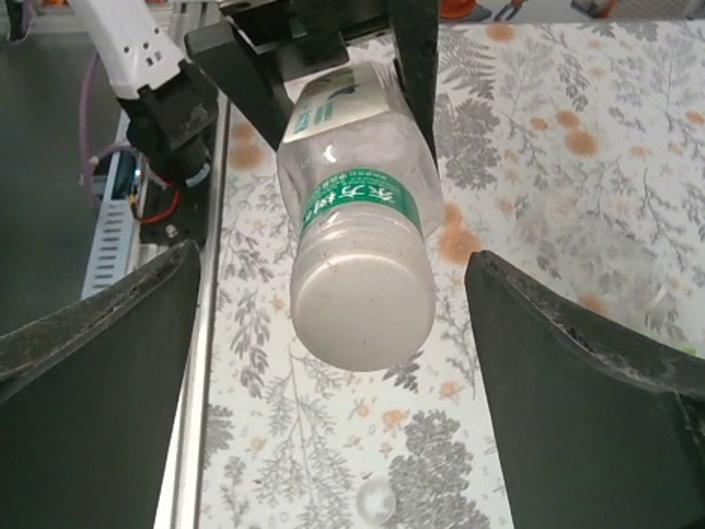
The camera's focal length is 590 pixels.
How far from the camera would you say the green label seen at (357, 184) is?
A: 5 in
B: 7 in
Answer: B
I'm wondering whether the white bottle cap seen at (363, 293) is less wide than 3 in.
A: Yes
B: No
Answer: A
